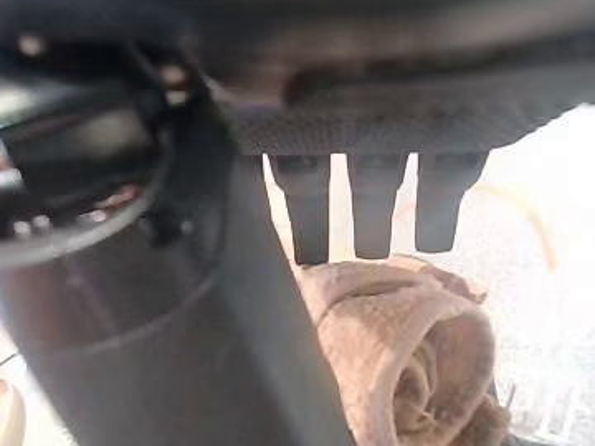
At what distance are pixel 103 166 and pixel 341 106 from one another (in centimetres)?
2.8

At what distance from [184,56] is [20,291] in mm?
30

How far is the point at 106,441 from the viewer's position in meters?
0.06

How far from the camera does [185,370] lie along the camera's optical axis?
0.06m

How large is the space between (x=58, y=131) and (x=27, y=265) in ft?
0.05

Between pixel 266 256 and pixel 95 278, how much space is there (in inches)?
0.83

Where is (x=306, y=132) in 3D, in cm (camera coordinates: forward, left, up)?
(7.1, -0.1, 1.2)

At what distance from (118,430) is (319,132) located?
0.05 m

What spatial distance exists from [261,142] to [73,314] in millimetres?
35

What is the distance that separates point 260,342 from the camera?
63mm

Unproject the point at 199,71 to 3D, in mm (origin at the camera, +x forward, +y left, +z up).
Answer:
(58, 11, 16)

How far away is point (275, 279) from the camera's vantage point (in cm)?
6.6

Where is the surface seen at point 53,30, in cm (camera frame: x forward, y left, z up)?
(5.5, 2.4, 1.9)

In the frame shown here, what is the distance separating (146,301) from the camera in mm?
54

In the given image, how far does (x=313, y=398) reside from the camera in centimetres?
7.0

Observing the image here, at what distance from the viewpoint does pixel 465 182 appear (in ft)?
0.35

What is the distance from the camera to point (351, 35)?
5.3 cm

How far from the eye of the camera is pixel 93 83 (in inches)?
2.21
